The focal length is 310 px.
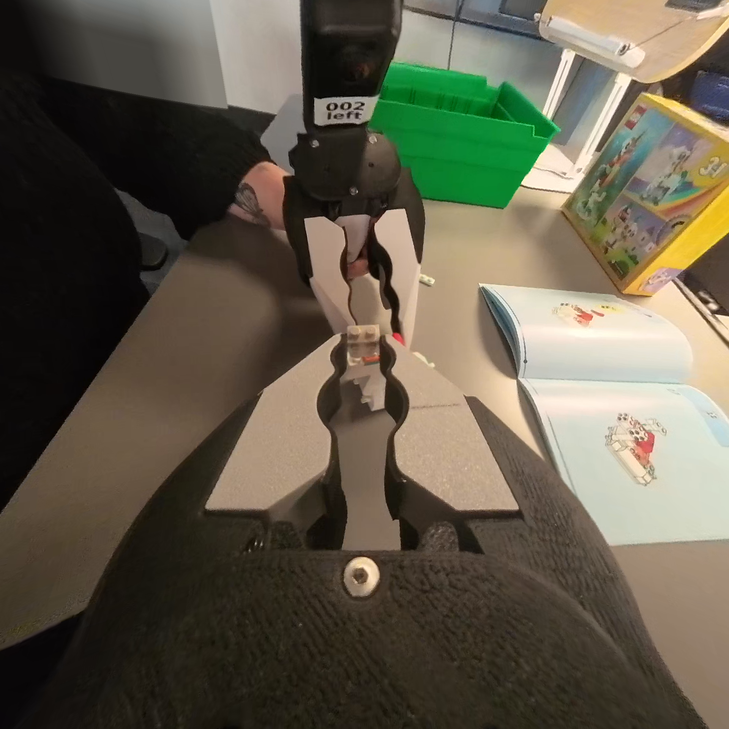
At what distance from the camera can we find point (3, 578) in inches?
5.93

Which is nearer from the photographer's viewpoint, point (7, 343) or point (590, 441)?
point (7, 343)

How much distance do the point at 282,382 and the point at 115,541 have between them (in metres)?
0.154

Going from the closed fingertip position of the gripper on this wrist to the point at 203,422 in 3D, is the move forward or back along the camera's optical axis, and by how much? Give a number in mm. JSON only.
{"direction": "forward", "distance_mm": 57}

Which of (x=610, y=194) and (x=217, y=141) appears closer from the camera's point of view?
(x=217, y=141)

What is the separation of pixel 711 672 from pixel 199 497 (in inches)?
11.21

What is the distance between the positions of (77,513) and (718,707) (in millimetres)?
358

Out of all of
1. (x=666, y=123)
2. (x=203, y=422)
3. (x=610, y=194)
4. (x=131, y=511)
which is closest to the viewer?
(x=131, y=511)

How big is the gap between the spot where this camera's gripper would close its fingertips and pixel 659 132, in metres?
0.461

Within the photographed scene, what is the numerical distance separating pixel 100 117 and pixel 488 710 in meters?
0.445

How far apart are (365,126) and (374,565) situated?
0.888 ft

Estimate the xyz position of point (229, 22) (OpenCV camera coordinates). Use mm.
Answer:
(-926, -2337, 2093)

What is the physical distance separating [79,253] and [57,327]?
5.8 centimetres

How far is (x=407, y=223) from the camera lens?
0.223m

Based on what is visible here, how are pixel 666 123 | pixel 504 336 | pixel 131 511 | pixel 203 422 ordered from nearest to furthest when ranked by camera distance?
pixel 131 511
pixel 203 422
pixel 504 336
pixel 666 123

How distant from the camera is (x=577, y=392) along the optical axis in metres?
0.265

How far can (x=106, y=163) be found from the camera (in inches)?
12.18

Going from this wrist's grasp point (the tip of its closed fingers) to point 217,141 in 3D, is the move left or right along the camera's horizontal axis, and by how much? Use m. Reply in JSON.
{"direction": "left", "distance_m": 0.151}

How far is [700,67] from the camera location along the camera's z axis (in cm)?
114.1

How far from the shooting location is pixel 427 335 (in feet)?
0.944

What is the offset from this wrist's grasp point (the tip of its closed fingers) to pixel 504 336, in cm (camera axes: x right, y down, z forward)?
(13.9, -1.4, 14.8)

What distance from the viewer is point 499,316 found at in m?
0.312

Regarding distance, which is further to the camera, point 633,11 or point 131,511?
point 633,11

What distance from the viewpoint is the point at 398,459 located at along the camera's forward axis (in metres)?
0.075

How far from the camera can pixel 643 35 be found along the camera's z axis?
1.306ft

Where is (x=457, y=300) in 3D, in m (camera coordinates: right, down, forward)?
(0.098, -0.068, 0.324)

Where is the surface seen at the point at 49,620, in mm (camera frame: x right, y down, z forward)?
(-148, 121, 144)
